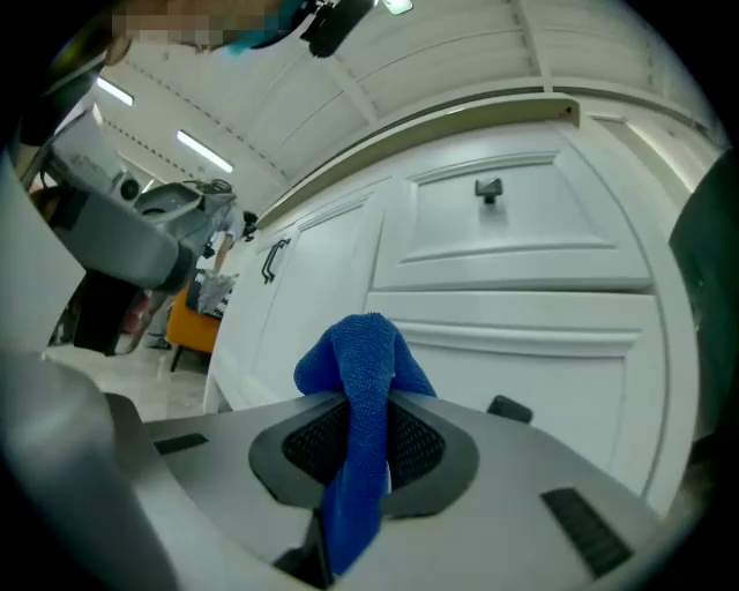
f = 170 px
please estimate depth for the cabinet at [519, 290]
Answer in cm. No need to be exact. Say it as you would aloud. twelve centimetres
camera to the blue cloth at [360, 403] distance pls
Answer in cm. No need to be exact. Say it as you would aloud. eight centimetres
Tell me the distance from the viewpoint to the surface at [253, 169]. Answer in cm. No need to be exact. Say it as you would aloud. two hundred forty-one centimetres
